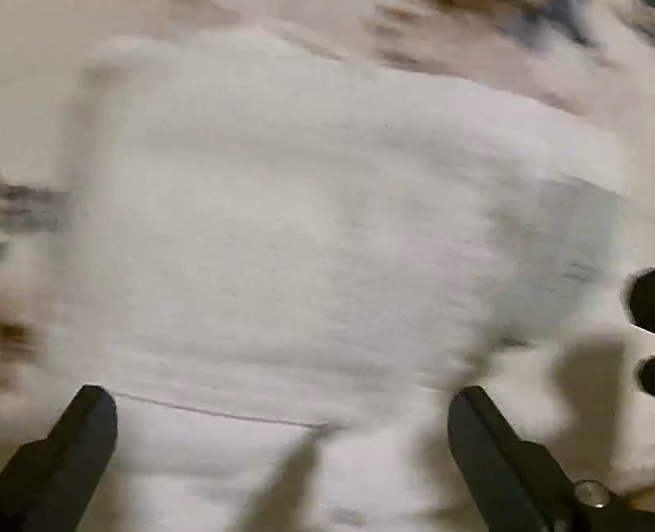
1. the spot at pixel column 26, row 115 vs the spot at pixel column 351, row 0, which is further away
the spot at pixel column 351, row 0
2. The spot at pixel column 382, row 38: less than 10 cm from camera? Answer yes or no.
no
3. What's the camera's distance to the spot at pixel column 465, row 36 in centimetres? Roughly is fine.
25 cm
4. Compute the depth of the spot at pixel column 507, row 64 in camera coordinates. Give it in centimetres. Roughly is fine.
26 cm
